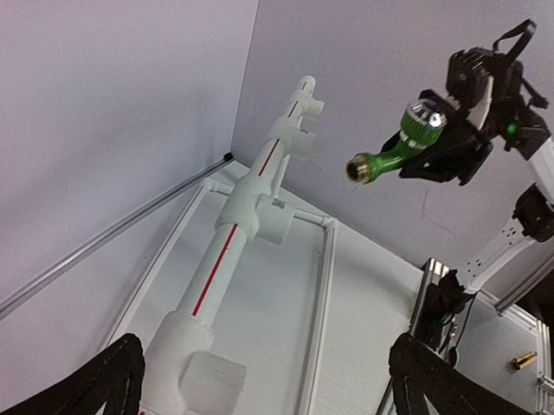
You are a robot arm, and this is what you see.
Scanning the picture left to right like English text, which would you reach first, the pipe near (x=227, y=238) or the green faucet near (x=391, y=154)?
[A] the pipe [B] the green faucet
A
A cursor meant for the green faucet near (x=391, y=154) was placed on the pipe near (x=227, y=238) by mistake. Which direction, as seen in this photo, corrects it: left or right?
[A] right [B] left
A
